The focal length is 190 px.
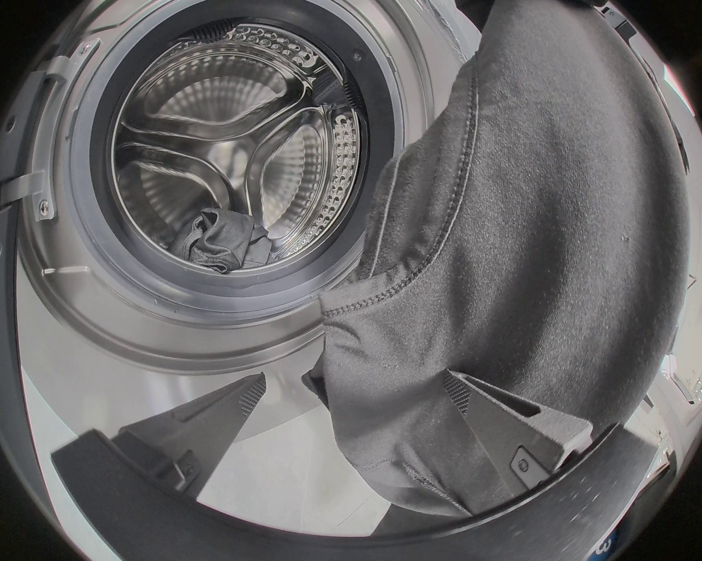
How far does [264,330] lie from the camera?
0.199 meters

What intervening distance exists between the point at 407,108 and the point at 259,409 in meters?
0.496

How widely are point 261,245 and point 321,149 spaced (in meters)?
0.302

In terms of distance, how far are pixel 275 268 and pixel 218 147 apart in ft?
0.944

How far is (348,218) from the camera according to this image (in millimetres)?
278

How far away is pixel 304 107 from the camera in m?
0.348

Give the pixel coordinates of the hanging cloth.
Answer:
(527, 240)

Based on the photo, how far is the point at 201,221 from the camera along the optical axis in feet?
0.771

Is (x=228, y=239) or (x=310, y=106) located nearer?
(x=228, y=239)

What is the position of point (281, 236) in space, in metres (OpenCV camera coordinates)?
(-0.180, -0.112, 0.469)

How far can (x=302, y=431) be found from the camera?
1.100ft

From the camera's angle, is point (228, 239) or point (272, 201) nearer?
point (228, 239)

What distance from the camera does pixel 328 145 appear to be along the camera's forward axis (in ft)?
1.366

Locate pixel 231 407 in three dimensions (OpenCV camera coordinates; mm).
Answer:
(-52, 56, 65)

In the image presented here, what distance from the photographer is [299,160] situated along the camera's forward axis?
1.350 feet

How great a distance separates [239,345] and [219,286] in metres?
0.070

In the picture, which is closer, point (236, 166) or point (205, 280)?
point (205, 280)

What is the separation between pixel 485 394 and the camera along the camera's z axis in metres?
0.061
